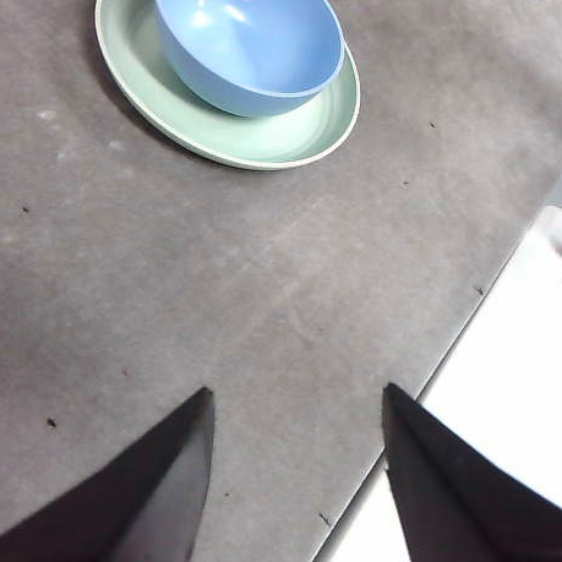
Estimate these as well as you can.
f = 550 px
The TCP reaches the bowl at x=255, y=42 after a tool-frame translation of four centimetres left, eight centimetres up and thirty-seven centimetres forward.
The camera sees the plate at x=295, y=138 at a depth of forty-three centimetres.
